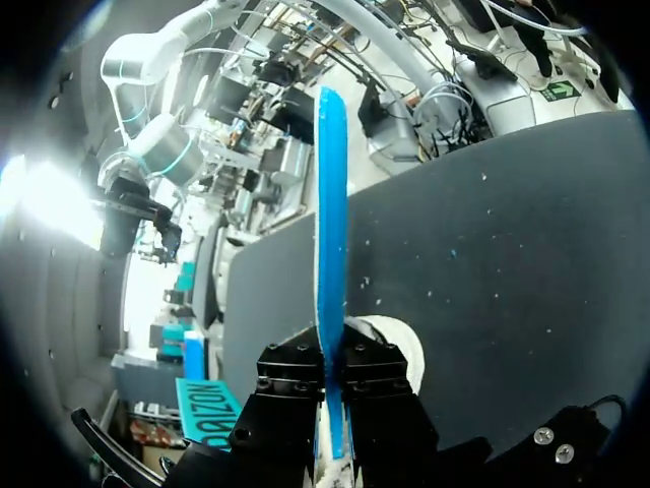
Please tell me whether the spot at column 362, row 185 or the spot at column 178, row 318 is farther from the camera.
a) the spot at column 362, row 185 b) the spot at column 178, row 318
Answer:
b)
Which one is closer up, the spot at column 494, row 195 or the spot at column 330, row 366?
a) the spot at column 330, row 366 b) the spot at column 494, row 195
Answer:
a)
Need depth of the spot at column 230, row 176 from the camera.
a) 2.06 m b) 3.39 m
Answer:
b)
What's the range from the camera to the spot at column 312, row 202?
a) 0.52 m b) 0.96 m c) 1.77 m
Answer:
c)
Estimate the distance from the camera to the spot at column 352, row 80.
a) 3.61 m b) 1.83 m
Answer:
b)
Could you work out the distance between the spot at column 494, row 195 and the spot at column 352, row 80?
a) 5.07 m b) 10.30 m c) 1.23 m d) 2.50 m
Answer:
d)
